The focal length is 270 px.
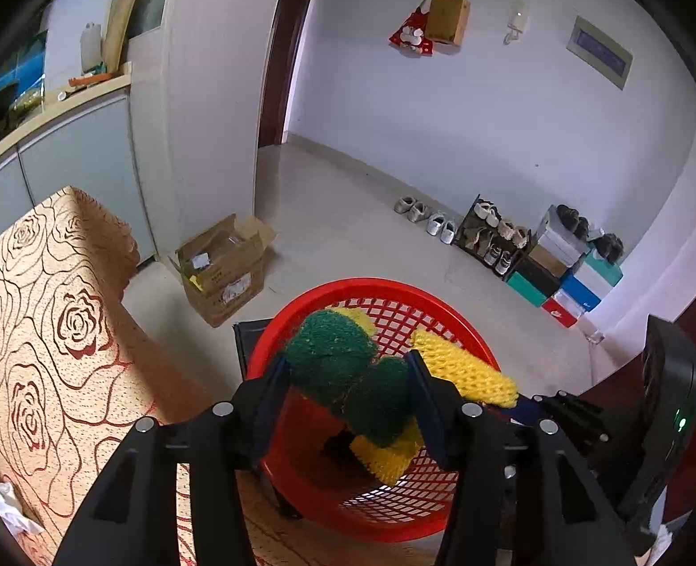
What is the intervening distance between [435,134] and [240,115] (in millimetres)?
1224

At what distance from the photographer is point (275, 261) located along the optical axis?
3.682 ft

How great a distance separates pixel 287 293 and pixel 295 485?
931 millimetres

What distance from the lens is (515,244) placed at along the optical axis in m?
1.289

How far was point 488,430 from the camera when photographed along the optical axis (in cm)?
6.2

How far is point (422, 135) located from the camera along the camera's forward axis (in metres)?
1.462

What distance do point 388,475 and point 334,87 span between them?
79.63 inches

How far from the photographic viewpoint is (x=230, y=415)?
71mm

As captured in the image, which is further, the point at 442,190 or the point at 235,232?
the point at 442,190

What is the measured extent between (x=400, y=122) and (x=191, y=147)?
1350 mm

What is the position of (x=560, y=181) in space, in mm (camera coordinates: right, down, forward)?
(1197, -583, 1124)

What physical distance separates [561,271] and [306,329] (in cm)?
163.0

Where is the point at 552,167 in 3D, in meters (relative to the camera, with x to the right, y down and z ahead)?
(1.139, -0.654, 1.110)

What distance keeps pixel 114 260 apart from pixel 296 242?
0.903 metres

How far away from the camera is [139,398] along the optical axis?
0.119 metres

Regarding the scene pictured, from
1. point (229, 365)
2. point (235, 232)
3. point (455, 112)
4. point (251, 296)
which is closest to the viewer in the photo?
point (229, 365)

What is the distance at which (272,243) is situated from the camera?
1.188 m

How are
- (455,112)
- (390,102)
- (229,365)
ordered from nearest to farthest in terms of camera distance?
(229,365), (455,112), (390,102)

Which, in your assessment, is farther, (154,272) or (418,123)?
(418,123)

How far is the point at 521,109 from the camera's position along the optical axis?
1.035 m

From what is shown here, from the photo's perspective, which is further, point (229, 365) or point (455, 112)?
point (455, 112)

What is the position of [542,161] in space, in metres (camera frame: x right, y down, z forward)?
(1.083, -0.686, 1.133)

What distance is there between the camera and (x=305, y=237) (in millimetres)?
1259
